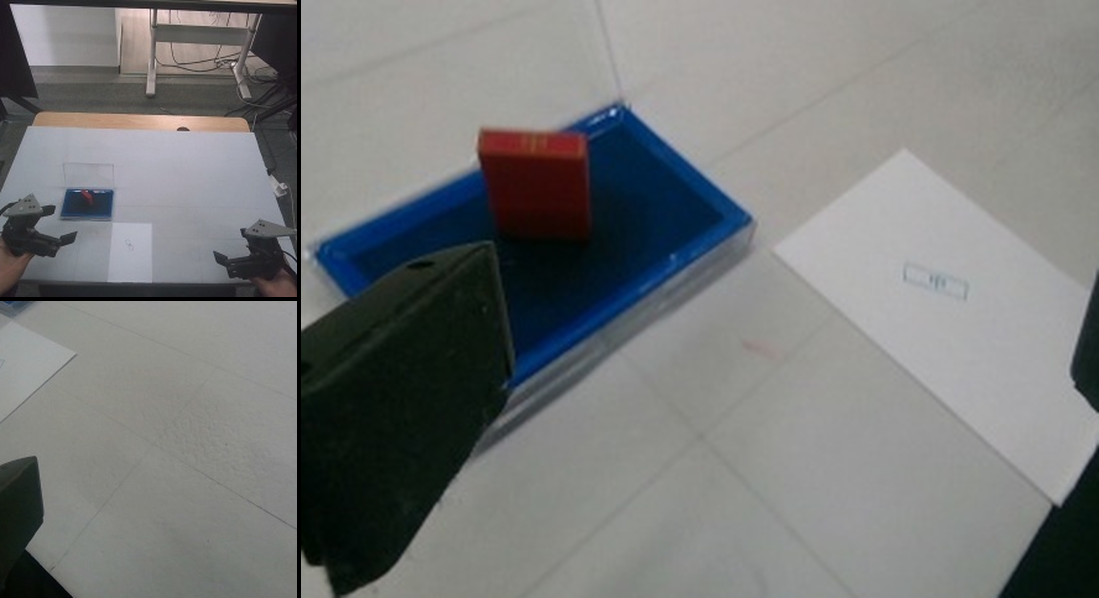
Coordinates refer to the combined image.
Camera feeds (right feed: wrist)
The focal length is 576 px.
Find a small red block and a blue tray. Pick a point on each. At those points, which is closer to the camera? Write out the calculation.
Small red block: at (534, 184), depth ≈ 18.7 cm
Blue tray: at (629, 249), depth ≈ 21.7 cm
Compare the depths: 18.7 < 21.7
Closer: small red block
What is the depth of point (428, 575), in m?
0.163
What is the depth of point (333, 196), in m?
0.221
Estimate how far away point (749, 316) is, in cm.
22.8
